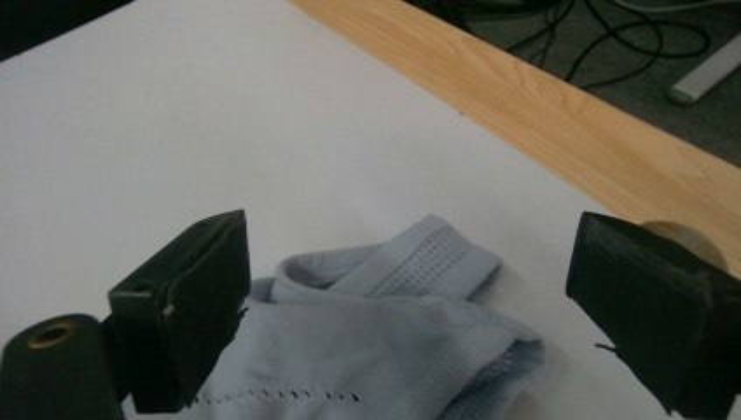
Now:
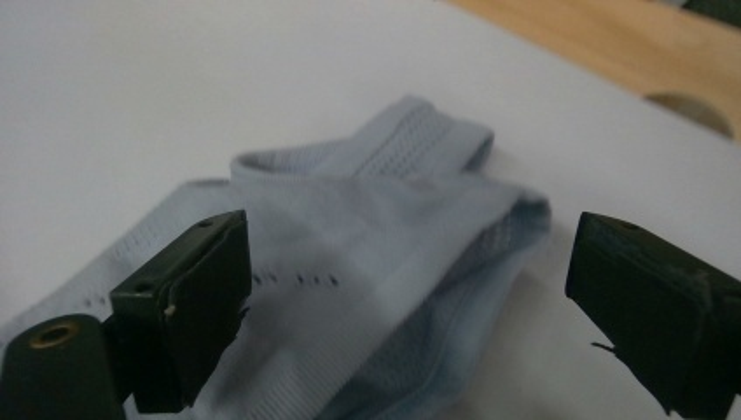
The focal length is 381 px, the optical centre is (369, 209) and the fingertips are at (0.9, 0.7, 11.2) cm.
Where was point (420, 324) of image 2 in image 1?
out of view
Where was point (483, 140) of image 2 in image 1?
[492, 268]
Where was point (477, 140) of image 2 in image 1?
[488, 268]
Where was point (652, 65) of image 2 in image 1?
[656, 193]
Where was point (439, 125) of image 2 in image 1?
[458, 247]
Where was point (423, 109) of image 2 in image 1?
[446, 230]
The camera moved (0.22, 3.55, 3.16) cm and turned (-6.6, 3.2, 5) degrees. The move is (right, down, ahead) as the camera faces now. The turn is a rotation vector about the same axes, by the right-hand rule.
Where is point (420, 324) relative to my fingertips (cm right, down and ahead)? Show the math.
Same point in image 1: out of view, so can't triangulate
Depth by eye ~ 12.9 cm
Right of the camera = (x - centre x) * depth / focal length = (420 - 369) * 12.9 / 381 = 1.7 cm
Down from the camera = (y - centre y) * depth / focal length = (324 - 209) * 12.9 / 381 = 3.9 cm
From the fingertips = (right, down, depth) - fingertips = (1.7, 3.9, 12.9) - (0.9, 0.7, 11.2) = (0.8, 3.2, 1.7) cm
Between the fingers? no
